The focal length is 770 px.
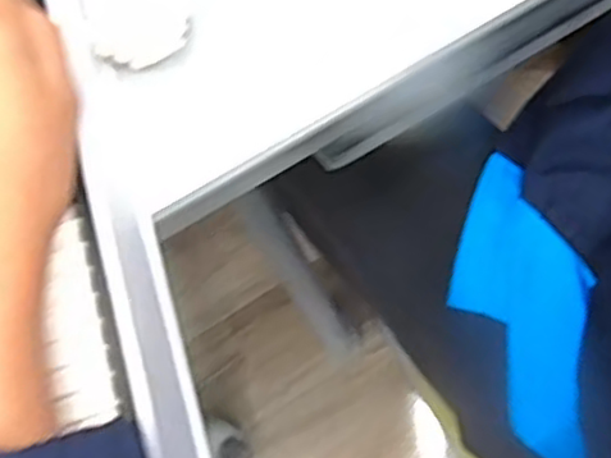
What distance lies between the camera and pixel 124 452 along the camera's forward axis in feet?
0.832

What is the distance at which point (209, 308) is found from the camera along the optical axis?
0.973 meters

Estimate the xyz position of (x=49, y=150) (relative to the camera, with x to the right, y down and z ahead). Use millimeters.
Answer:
(-88, -30, 291)

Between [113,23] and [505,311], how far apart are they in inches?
10.76

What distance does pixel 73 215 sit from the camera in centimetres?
31.0

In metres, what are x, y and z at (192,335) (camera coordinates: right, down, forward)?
(-0.125, 0.120, 0.968)

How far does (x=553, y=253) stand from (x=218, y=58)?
0.775ft

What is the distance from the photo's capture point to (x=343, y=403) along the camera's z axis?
0.944m

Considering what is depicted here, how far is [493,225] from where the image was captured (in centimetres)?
47.7

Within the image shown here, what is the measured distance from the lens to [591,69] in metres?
0.539

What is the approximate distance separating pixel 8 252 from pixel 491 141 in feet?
1.133

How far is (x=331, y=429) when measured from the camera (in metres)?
0.938

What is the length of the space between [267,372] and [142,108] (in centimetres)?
63.5

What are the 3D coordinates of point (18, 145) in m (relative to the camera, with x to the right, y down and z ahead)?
(-0.096, -0.031, 0.283)

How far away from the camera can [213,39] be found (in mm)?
379

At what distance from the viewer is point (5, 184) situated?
0.278 m

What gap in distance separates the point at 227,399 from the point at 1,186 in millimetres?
705
